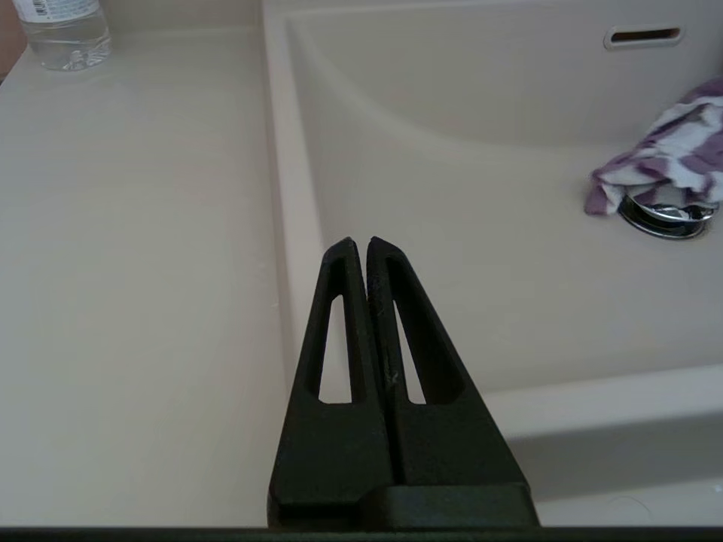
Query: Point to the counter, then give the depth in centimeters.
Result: x=62, y=263, 27.1 centimetres
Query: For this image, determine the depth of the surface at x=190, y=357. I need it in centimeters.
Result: It's 23.6 centimetres away.
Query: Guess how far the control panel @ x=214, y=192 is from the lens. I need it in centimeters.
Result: I can't tell, because I don't see any control panel.
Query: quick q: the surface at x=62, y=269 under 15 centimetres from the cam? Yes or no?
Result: No
